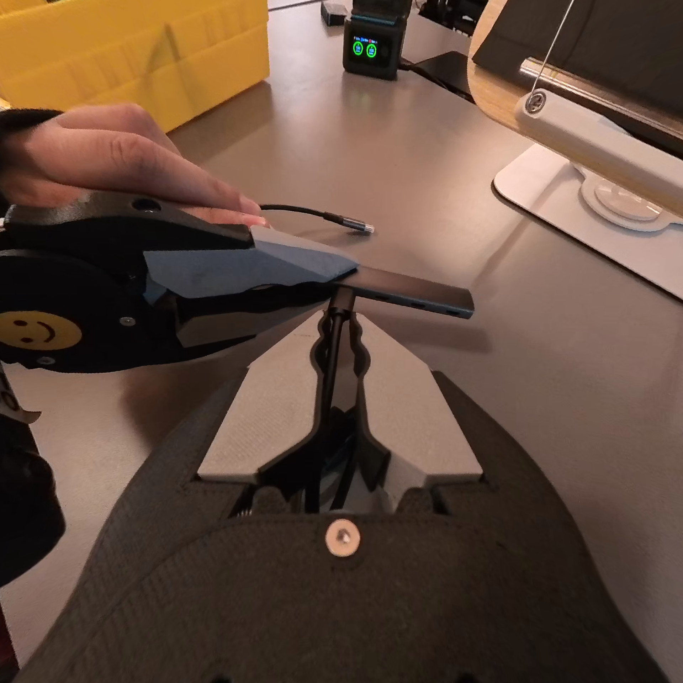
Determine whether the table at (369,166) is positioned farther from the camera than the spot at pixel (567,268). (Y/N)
Y
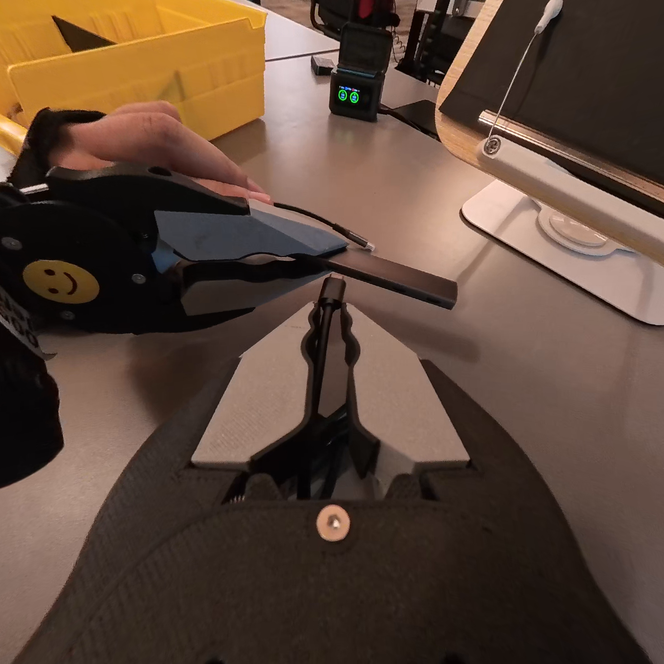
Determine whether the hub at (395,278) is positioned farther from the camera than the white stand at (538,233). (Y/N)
N
